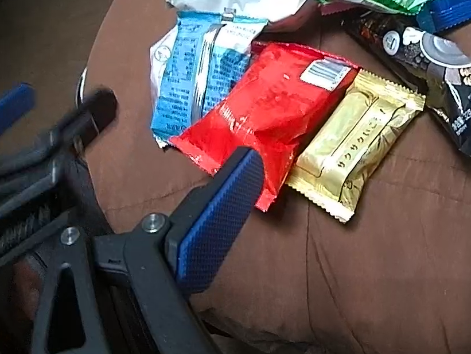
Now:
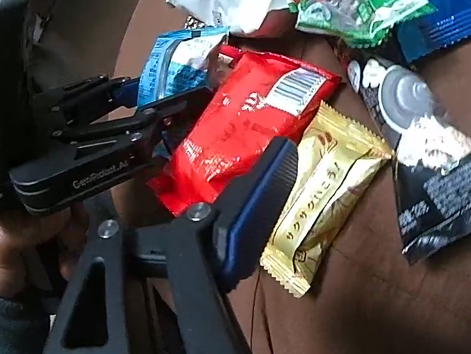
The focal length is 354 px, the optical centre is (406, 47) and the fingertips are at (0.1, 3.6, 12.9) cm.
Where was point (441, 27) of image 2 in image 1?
[444, 14]
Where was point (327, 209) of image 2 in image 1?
[375, 142]
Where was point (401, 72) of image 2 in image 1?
[432, 34]
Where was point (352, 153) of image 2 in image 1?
[391, 105]
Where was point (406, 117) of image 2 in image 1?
[445, 57]
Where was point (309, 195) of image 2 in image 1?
[359, 132]
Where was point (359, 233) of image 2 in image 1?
[400, 162]
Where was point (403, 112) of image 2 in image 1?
[442, 54]
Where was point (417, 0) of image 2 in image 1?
out of view
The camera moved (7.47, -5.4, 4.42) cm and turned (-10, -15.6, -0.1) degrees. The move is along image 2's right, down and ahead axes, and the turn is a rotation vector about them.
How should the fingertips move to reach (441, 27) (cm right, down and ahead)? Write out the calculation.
In image 1: (444, 14)
Lens distortion: small
Corrected for the turn = (444, 14) rotated by (10, 15.6, 0.1) degrees = (551, -55)
Disparity in x = 551 - 441 = 110 px
Pixels from centre = 551 - 406 = 145 px
Depth = (focal length · move right - pixels from centre · move ahead) / disparity = (354 · 7.47 - 145 · 4.42) / 110 = (2644.38 - 640.9) / 110 = 2003.48 / 110 = 18.2 cm
Right of the camera = (x - centre x) · depth / focal length = (441 - 406) · 18.2 / 354 = 1.8 cm
Down from the camera = (y - centre y) · depth / focal length = (27 - 47) · 18.2 / 354 = -1.0 cm
From the fingertips = (right, down, depth) - fingertips = (1.8, -1.0, 18.2) - (0.1, 3.6, 12.9) = (1.7, -4.6, 5.3) cm
Is that point where the fingertips would close? no
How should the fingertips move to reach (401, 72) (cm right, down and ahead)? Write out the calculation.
In image 1: (432, 34)
Lens distortion: small
Corrected for the turn = (432, 34) rotated by (10, 15.6, 0.1) degrees = (536, -32)
Disparity in x = 536 - 401 = 135 px
Pixels from centre = 536 - 406 = 130 px
Depth = (focal length · move right - pixels from centre · move ahead) / disparity = (354 · 7.47 - 130 · 4.42) / 135 = (2644.38 - 574.6) / 135 = 2069.78 / 135 = 15.3 cm
Right of the camera = (x - centre x) · depth / focal length = (401 - 406) · 15.3 / 354 = -0.2 cm
Down from the camera = (y - centre y) · depth / focal length = (72 - 47) · 15.3 / 354 = 1.1 cm
From the fingertips = (right, down, depth) - fingertips = (-0.2, 1.1, 15.3) - (0.1, 3.6, 12.9) = (-0.3, -2.5, 2.4) cm
Is that point where the fingertips would close? no
